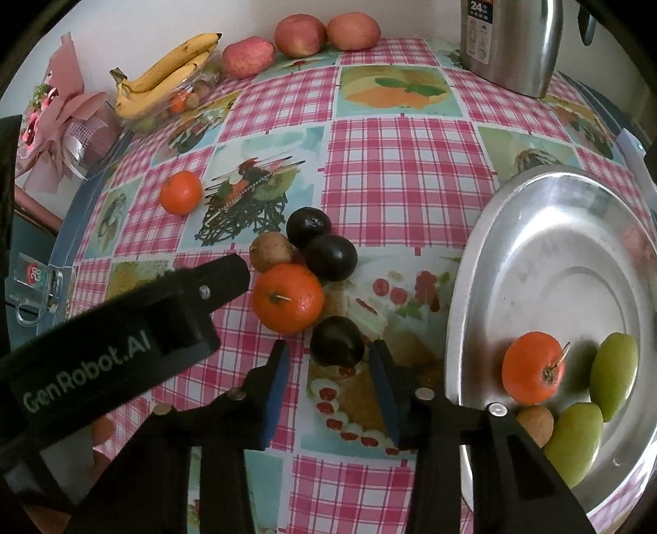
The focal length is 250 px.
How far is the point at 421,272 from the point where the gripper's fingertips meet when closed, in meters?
0.066

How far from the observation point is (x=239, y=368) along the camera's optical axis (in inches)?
5.48

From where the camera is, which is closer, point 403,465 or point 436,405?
point 436,405

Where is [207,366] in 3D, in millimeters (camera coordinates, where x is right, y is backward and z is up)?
(-78, -144, -55)

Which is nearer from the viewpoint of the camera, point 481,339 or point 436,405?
point 436,405

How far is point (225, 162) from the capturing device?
7.87 inches

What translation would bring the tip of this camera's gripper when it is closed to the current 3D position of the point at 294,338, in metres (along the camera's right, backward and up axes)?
(-0.020, -0.009, 0.005)

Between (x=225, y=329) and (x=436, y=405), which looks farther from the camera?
(x=225, y=329)

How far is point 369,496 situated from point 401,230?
0.155 metres

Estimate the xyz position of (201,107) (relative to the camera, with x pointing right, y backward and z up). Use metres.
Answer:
(-0.182, -0.266, 0.253)

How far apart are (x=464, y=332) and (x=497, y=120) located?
0.653 ft

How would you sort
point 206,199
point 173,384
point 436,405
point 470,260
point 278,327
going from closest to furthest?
point 436,405 → point 470,260 → point 278,327 → point 173,384 → point 206,199

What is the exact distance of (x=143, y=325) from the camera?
1.85 inches

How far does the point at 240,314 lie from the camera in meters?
0.150

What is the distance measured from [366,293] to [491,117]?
0.647 feet

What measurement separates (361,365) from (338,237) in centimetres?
6.8

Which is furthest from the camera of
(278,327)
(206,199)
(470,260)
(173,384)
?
(206,199)

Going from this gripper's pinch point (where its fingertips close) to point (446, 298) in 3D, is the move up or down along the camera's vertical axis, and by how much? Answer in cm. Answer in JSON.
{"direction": "up", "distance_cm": 2.8}

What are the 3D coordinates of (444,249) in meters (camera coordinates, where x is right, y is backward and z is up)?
(0.067, -0.133, 0.019)

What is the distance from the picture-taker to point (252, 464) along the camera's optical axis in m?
0.118

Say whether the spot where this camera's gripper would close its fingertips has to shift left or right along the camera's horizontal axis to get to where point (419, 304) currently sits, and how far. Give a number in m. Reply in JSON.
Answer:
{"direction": "right", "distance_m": 0.048}

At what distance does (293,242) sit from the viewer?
140 mm

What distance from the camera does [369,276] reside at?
139 millimetres

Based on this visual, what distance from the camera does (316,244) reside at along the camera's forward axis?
126 millimetres

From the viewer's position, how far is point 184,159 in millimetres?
222

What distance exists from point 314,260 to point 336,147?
103 millimetres

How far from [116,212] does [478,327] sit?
0.398m
